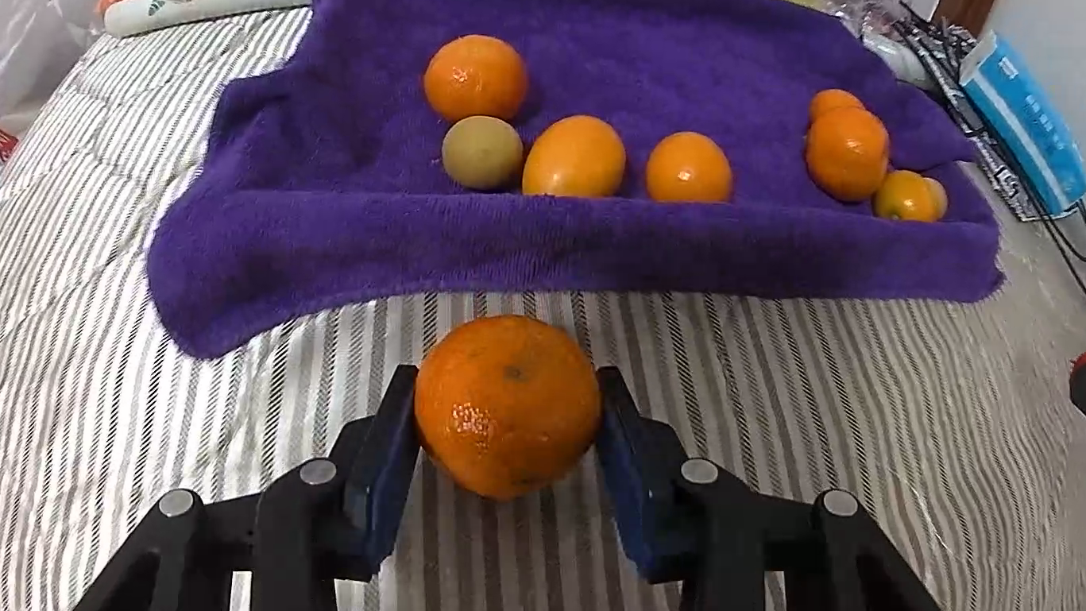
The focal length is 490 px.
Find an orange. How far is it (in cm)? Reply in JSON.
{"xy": [508, 404], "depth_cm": 9.1}
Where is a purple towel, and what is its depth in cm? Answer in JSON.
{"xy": [322, 196], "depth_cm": 12.7}
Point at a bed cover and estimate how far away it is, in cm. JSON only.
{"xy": [817, 379], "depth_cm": 14.4}
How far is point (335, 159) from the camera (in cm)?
16.2
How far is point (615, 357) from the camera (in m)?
0.147
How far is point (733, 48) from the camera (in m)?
0.263
